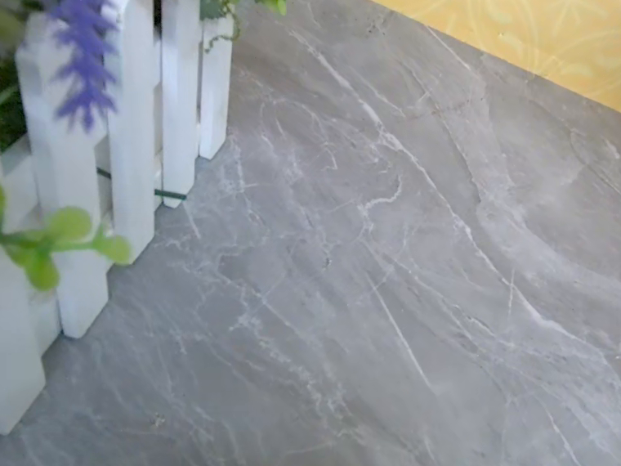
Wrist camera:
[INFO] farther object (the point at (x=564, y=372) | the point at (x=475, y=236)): The point at (x=475, y=236)
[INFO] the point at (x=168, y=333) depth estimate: 0.25 meters
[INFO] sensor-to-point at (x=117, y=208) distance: 0.25 meters
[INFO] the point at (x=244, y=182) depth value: 0.32 meters
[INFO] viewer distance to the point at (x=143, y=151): 0.24 meters
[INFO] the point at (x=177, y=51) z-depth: 0.24 meters
